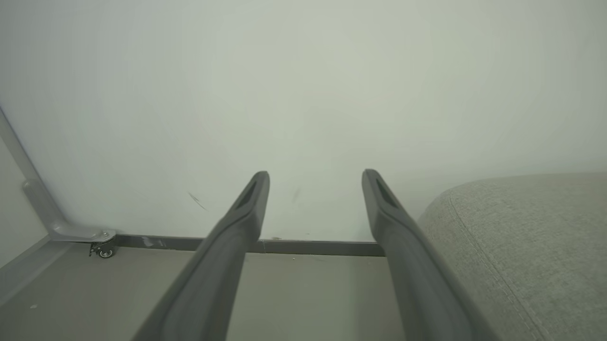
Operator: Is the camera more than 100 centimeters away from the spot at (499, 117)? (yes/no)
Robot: no
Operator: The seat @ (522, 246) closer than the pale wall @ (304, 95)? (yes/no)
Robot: yes
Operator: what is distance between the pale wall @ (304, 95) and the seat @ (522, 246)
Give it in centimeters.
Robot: 40.7 centimeters
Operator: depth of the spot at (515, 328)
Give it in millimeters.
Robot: 170 millimeters
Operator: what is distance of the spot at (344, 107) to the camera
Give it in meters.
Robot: 0.470 meters
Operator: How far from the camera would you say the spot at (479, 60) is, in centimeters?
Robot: 39.6 centimeters
